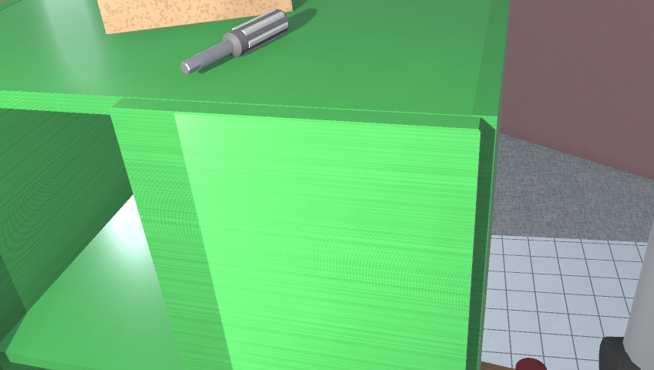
- What's the range from the camera to the screwdriver at pixel 241,39?
- 16.0in.
- Depth of the spot at pixel 220,19 from the viewer?
- 18.9in.
- i need the depth for the spot at pixel 483,203
- 13.8in.
- Of the spot at pixel 168,168 and the spot at pixel 95,368, which sits deeper in the scene?
- The spot at pixel 95,368.
